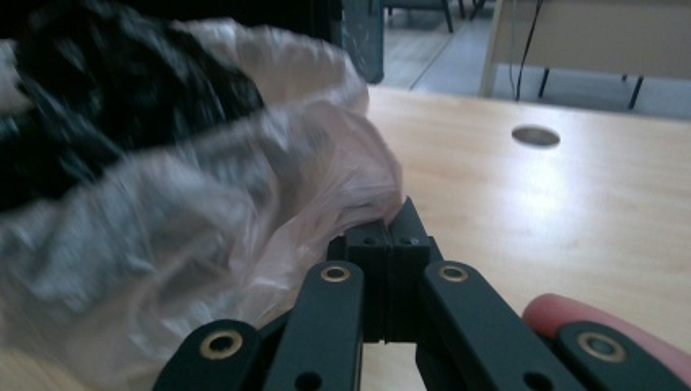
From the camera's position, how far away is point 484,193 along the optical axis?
1.065 feet

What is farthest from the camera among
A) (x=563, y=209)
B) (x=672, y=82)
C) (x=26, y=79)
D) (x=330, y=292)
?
(x=672, y=82)

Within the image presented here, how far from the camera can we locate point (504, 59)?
1.46 m

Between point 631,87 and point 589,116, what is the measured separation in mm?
2096

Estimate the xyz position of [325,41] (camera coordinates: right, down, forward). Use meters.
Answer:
(-0.079, -0.619, 1.424)

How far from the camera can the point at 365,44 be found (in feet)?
5.93

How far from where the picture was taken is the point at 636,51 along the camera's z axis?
1242mm

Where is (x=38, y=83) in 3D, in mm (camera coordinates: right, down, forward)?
(-149, -54, 171)

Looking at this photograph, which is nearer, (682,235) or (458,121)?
(682,235)

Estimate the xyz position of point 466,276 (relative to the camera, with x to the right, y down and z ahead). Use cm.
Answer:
(2.5, 1.6, 7.1)

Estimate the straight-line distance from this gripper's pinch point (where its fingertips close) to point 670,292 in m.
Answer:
0.24

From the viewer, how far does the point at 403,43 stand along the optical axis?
9.222ft

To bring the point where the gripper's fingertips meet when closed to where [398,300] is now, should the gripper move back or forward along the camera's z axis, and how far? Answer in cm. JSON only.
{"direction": "back", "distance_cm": 3.1}

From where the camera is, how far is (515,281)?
9.73 inches

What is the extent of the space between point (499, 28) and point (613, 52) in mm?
408

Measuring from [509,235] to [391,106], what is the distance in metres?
0.26

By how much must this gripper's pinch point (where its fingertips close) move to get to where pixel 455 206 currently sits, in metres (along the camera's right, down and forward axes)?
(0.089, 0.003, 0.201)

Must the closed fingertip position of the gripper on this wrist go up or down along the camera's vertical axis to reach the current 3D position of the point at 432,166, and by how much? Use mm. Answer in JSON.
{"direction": "up", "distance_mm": 35}

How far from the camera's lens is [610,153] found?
362 mm

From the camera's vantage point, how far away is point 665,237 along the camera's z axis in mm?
270

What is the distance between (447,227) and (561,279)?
8.8 cm

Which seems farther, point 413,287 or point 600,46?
point 600,46

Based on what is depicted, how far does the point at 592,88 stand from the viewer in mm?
1996

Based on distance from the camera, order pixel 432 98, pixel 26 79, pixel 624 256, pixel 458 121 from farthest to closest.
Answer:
1. pixel 432 98
2. pixel 458 121
3. pixel 624 256
4. pixel 26 79

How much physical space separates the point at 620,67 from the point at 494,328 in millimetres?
1653

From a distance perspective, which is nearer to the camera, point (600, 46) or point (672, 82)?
point (600, 46)

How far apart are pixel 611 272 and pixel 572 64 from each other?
4.586 ft
